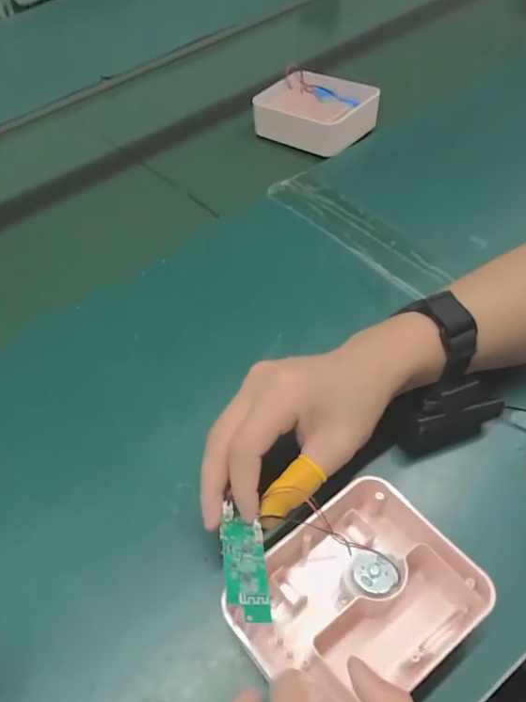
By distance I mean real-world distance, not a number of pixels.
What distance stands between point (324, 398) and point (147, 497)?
0.879 feet

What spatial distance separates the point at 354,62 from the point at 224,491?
81.2 cm

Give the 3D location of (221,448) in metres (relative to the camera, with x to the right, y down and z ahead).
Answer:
(-0.024, 0.057, 0.301)

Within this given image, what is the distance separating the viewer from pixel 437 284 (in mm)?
500

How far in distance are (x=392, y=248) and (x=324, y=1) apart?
688 mm

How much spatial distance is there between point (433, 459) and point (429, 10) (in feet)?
2.492

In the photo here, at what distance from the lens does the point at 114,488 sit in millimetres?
489

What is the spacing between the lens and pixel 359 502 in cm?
35.9

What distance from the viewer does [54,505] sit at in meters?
0.471

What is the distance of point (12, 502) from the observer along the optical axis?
18.22 inches

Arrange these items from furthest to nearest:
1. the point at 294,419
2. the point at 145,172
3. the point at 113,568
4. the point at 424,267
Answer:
1. the point at 145,172
2. the point at 424,267
3. the point at 113,568
4. the point at 294,419

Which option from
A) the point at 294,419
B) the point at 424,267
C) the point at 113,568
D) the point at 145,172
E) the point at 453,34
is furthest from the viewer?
the point at 453,34

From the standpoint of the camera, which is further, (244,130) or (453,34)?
(453,34)

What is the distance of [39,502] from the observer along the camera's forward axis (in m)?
0.469

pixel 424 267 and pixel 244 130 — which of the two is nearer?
pixel 424 267

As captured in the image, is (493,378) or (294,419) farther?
(493,378)

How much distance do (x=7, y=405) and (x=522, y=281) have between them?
0.437m

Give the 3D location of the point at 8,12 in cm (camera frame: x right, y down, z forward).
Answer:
(-50.8, -66.7, 107.6)

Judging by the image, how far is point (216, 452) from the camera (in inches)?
11.91

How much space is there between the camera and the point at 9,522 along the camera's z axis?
0.457m

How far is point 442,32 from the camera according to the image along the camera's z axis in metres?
0.895

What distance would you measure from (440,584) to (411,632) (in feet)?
0.113

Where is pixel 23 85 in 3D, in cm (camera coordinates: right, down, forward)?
(-49.0, -53.5, 109.0)
